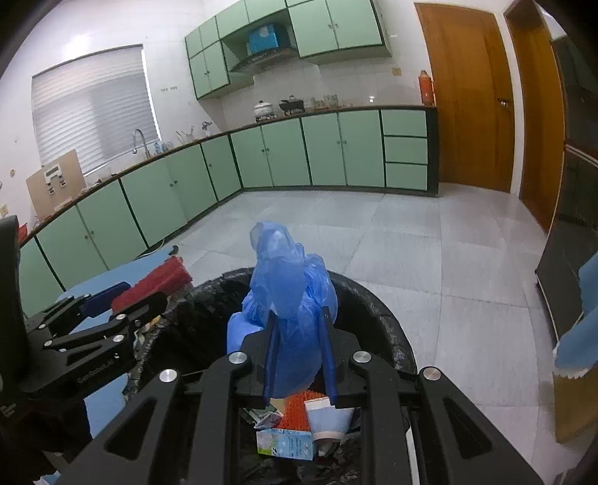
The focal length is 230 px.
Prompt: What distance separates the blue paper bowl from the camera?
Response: not in this picture

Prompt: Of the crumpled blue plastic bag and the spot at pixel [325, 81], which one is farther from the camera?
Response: the spot at pixel [325, 81]

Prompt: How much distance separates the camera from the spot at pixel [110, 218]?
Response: 1.42 m

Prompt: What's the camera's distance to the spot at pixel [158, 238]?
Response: 1.86 m

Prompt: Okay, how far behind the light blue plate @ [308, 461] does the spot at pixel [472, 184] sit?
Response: not in this picture

